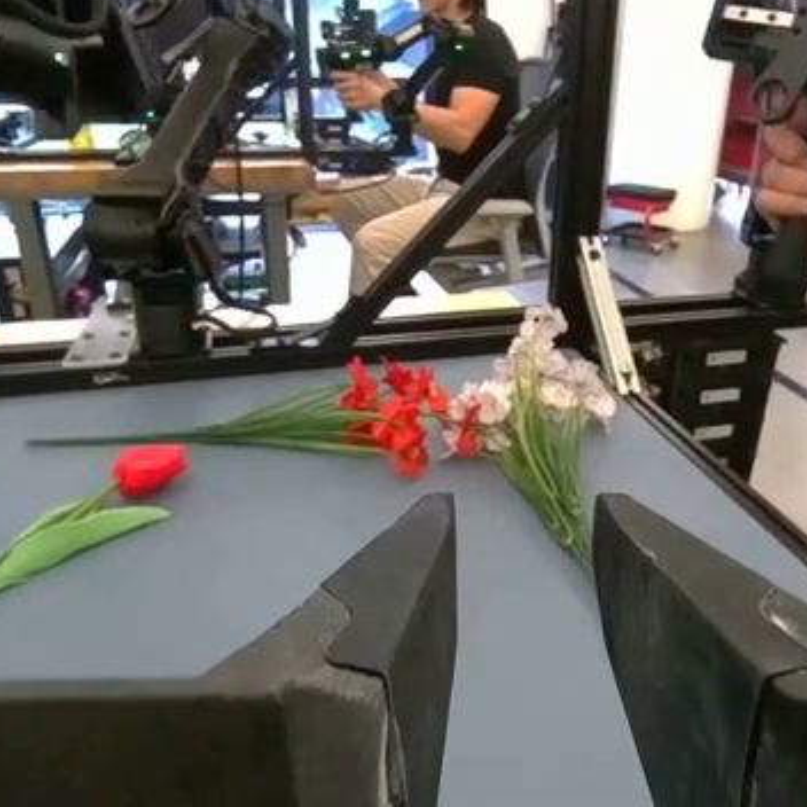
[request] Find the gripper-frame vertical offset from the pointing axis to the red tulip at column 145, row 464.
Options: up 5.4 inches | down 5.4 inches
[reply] down 5.4 inches
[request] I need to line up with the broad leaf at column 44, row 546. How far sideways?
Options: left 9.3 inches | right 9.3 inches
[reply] left 9.3 inches
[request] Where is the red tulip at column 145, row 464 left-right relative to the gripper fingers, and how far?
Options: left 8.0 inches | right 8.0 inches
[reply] left 8.0 inches
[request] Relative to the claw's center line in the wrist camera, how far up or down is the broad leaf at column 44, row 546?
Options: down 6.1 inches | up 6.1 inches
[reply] down 6.1 inches
